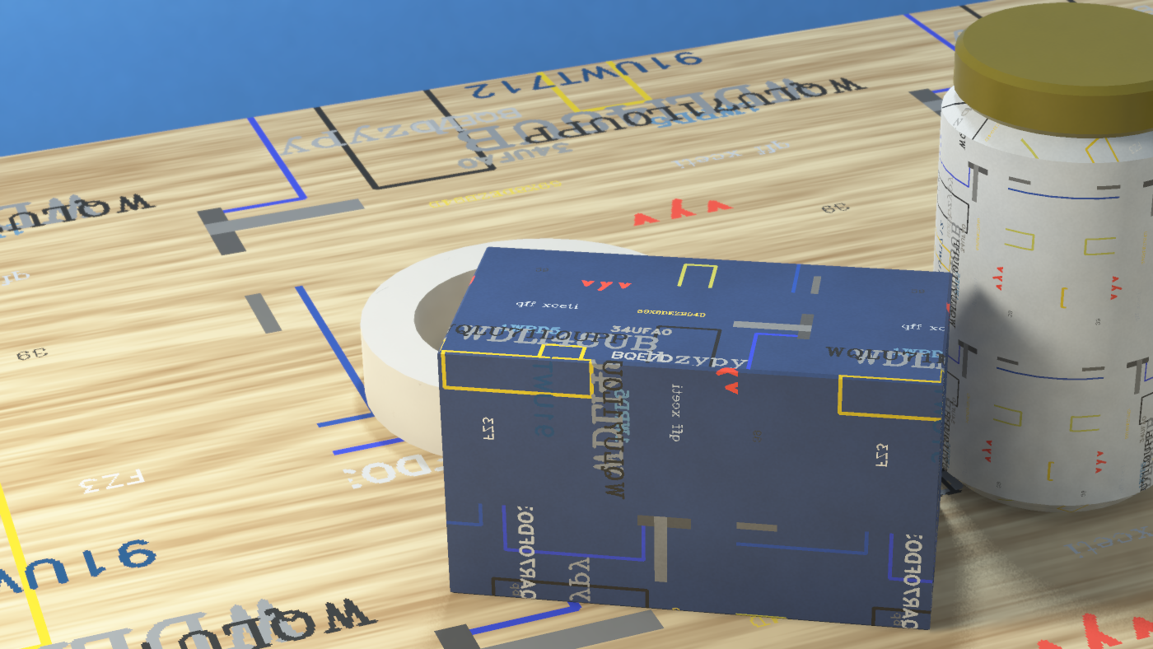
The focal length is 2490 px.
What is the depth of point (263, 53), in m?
1.09
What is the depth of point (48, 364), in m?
0.81
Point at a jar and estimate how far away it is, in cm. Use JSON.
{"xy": [1049, 256], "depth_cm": 67.7}
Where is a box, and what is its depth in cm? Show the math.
Position in the image: (697, 435)
Edges: (441, 423), (942, 451)
Size in pixels = sqrt((942 - 441)^2 + (451 - 423)^2) = 502 px
Physical size ≈ 13.3 cm
Depth = focal length * physical size / size in pixels = 2490 * 13.3 / 502 = 66.0 cm
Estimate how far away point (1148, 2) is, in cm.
109.1
